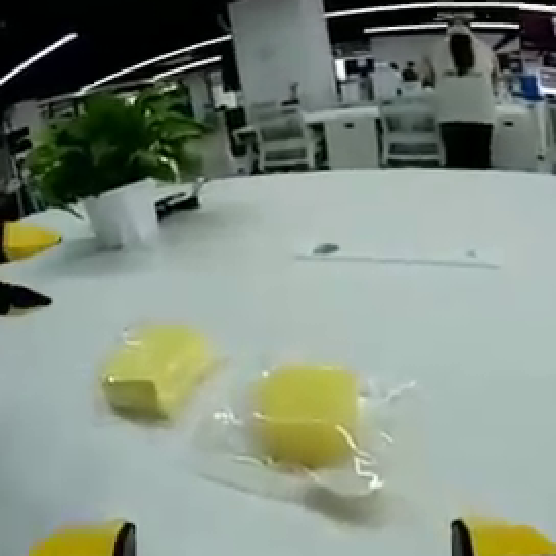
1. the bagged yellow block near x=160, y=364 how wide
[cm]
10.1 cm
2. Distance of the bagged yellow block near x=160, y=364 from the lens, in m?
0.364 m
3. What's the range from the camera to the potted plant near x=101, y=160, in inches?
26.7 in
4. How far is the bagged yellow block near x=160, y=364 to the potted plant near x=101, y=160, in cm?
52.1 cm
